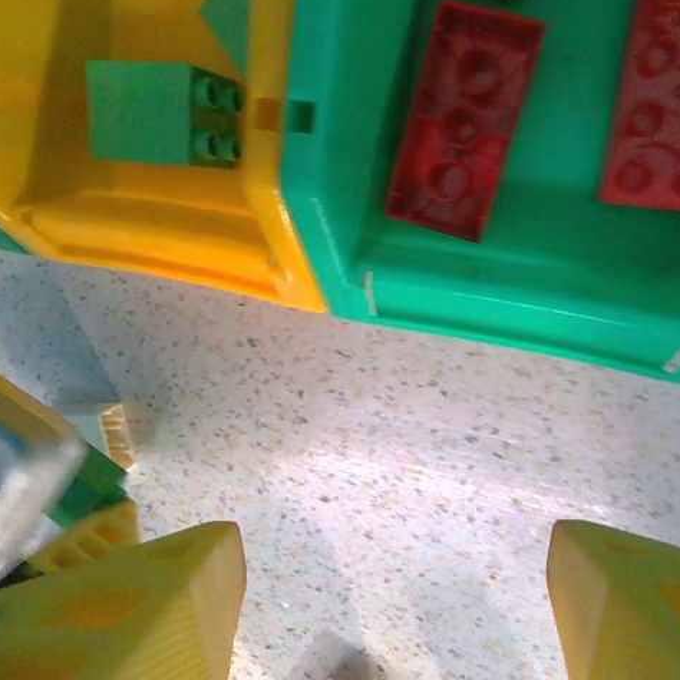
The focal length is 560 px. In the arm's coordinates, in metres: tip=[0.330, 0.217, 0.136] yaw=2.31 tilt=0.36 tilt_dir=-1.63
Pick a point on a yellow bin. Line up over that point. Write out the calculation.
Yellow bin: at (141, 207)
Going straight down, the gripper lands at: (478, 368)
Gap right in the picture ≈ -0.119 m
Gap up in the picture ≈ 0.061 m
Picture right, in the arm's axes = (cos(yaw), sin(yaw)) = (cos(2.31), sin(2.31)) = (-0.674, 0.739)
Picture up, in the arm's axes = (-sin(yaw), cos(yaw)) = (-0.739, -0.674)
Move = gap right × picture right + gap up × picture up = -0.119 × (-0.674, 0.739) + 0.061 × (-0.739, -0.674) = (0.035, -0.129) m
Target = tip + move = (0.330, 0.217) + (0.035, -0.129) = (0.365, 0.088) m
Distance to move = √(0.035² + (-0.129)²) = 0.134 m
Lined up before moving (within 0.02 m)? 0.134 ≥ 0.02, so no
